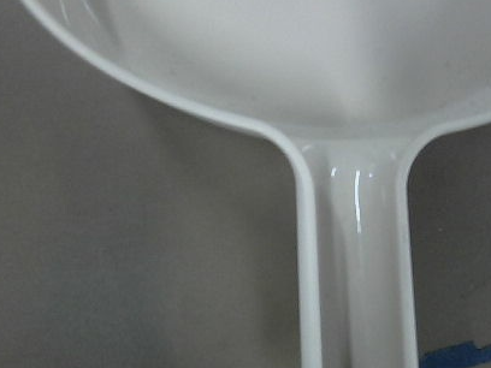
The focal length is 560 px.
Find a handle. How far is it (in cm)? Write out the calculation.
Pixel: (358, 326)
Opposite edges: (302, 340), (414, 335)
Span in the image = sqrt((414 - 302)**2 + (340 - 335)**2) = 112 px
Physical span ~ 3.0 cm
Depth = focal length * physical span / span in the image = 560 * 3.0 / 112 = 15.0 cm
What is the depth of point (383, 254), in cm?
15.3
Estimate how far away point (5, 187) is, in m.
0.203
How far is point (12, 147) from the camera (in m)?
0.203
